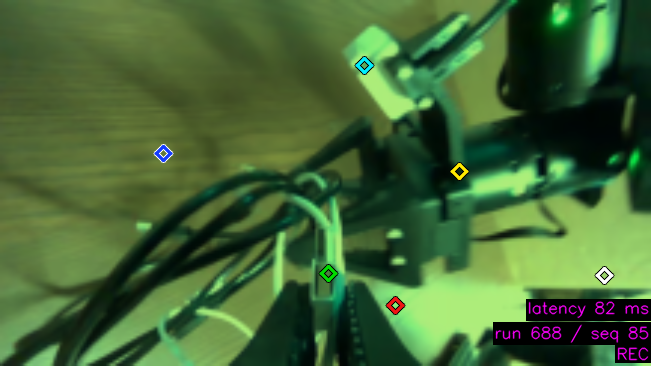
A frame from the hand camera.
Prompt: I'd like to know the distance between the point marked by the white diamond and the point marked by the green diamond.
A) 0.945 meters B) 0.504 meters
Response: A)

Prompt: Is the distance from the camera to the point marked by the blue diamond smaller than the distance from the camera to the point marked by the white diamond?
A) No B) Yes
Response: B)

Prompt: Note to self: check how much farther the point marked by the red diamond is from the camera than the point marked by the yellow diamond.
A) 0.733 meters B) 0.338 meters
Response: B)

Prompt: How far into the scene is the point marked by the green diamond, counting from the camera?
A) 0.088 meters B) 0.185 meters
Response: A)

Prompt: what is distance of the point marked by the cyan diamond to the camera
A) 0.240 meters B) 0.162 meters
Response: B)

